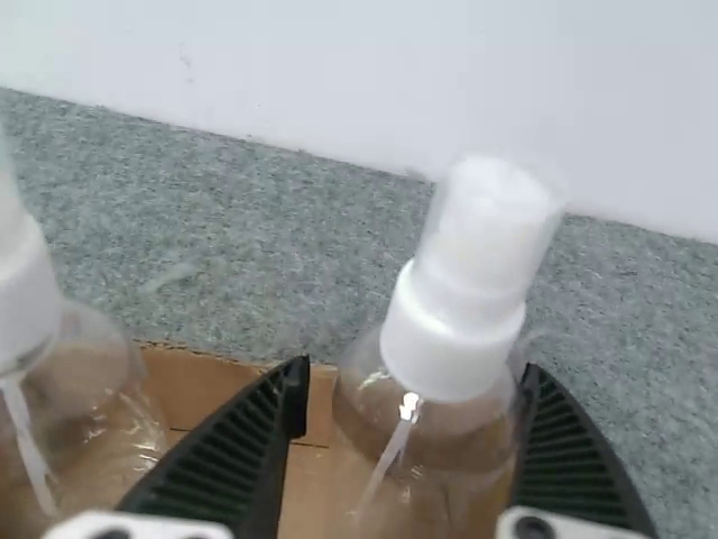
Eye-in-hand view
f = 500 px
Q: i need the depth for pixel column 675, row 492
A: 24.2 centimetres.
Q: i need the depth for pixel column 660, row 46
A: 27.5 centimetres.
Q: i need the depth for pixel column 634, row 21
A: 26.9 centimetres.
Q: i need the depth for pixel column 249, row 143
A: 36.5 centimetres.
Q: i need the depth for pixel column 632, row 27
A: 27.1 centimetres.
